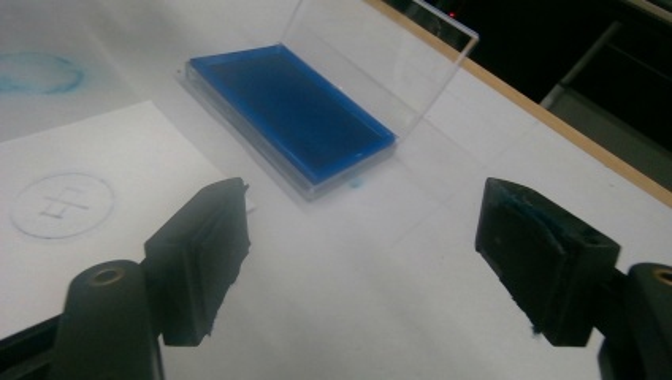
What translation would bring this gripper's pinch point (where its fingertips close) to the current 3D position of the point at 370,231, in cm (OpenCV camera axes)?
(1.2, 1.8, 9.1)

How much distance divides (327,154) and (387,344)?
0.371 feet

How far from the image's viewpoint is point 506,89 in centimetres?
45.9

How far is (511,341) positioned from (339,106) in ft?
0.596

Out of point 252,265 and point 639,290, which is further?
point 252,265

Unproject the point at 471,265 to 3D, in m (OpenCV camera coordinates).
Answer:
(0.083, 0.046, 0.209)

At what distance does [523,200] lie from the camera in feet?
0.273

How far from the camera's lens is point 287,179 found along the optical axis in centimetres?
20.9

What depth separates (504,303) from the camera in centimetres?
19.7

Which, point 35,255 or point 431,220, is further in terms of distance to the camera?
point 431,220

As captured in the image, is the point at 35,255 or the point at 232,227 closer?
the point at 232,227

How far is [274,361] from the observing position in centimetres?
14.2

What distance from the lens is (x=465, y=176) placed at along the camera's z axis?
0.268 m

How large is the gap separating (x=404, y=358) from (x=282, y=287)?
0.066 meters

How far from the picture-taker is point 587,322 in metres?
0.070

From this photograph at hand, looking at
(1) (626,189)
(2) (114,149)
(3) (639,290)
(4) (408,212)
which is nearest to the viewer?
(3) (639,290)

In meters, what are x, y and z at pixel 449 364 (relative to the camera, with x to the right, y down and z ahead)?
(0.054, 0.083, 0.163)

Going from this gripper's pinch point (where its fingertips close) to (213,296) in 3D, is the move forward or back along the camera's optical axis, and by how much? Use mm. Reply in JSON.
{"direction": "back", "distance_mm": 38}

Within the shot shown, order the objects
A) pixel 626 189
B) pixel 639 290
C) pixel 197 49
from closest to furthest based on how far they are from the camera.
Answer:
pixel 639 290
pixel 197 49
pixel 626 189

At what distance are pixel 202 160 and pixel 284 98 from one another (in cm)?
7.4

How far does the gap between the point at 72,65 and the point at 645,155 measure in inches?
71.05

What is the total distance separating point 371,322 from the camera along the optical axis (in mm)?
166

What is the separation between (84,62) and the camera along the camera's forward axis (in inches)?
9.02

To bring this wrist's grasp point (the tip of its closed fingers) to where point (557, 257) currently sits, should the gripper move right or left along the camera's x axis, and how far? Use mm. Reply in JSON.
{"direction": "right", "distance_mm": 37}

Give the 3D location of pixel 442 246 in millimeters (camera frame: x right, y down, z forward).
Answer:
(66, 35, 213)

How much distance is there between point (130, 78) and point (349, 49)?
0.157 metres

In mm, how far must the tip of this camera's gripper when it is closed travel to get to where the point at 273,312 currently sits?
75
